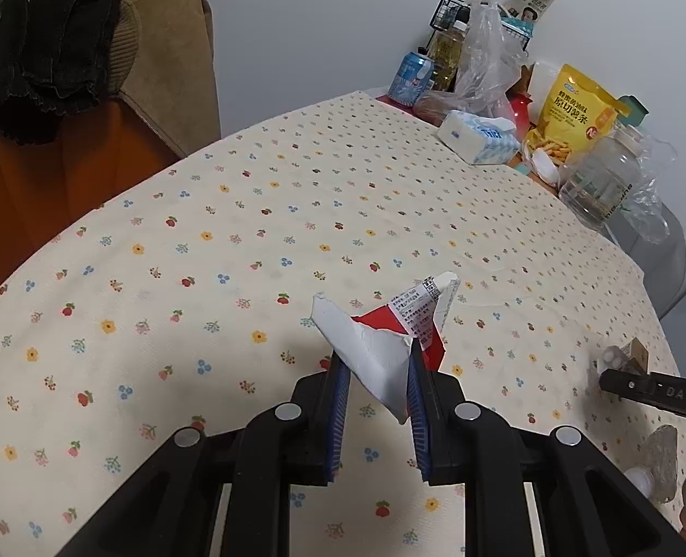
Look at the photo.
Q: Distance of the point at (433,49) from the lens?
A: 630 millimeters
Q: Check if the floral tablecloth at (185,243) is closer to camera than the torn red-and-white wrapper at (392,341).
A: no
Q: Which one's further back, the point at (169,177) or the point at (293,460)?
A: the point at (169,177)
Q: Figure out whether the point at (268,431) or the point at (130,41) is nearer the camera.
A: the point at (268,431)
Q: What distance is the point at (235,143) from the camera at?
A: 278 millimeters
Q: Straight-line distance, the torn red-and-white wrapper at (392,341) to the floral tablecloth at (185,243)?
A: 144 millimeters
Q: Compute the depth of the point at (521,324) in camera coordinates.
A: 246 millimeters
